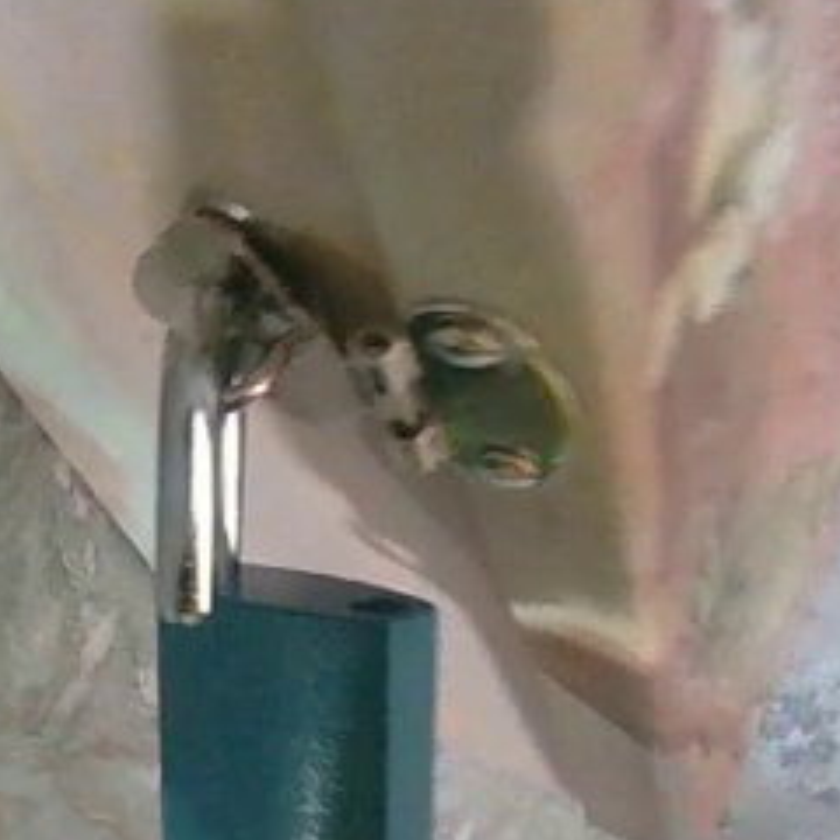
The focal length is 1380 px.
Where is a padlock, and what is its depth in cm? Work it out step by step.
Location: (295, 673)
Endpoints: (159, 598), (411, 598)
Span in the image = 411 - 159 = 252 px
True span ≈ 1.9 cm
Distance from the camera = focal length * true span / span in the image = 1380 * 1.9 / 252 = 10.4 cm
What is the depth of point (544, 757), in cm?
17.9
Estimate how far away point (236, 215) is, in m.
0.10
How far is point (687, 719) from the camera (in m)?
0.16
